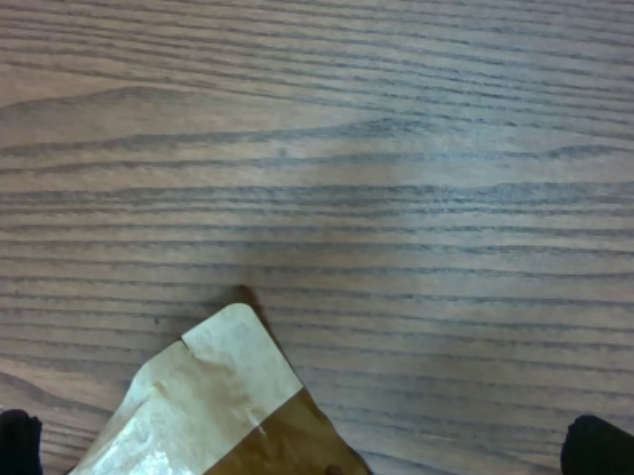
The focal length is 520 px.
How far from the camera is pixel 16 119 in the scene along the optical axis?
0.212 m

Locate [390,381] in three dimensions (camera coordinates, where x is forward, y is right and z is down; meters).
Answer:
(0.201, 0.029, 0.056)

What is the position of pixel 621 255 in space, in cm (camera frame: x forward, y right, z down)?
(19.1, 11.3, 0.7)

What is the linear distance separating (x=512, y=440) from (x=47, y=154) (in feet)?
0.710

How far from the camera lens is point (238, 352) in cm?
19.7

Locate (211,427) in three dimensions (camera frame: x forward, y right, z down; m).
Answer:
(0.185, -0.038, 0.068)

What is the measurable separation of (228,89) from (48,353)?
0.132 m

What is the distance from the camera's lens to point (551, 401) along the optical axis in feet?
0.641

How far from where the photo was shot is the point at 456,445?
0.200m

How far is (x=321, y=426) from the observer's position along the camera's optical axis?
0.203 meters

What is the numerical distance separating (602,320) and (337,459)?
113mm

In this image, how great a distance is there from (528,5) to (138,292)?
18.5 centimetres

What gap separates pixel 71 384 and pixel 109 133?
0.105 m

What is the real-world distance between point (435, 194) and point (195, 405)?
11.8 centimetres

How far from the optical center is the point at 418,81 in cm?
19.6

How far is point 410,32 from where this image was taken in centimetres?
19.6

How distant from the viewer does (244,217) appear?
0.204 m

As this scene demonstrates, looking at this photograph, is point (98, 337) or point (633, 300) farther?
point (98, 337)

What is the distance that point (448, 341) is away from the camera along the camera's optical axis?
0.651 feet
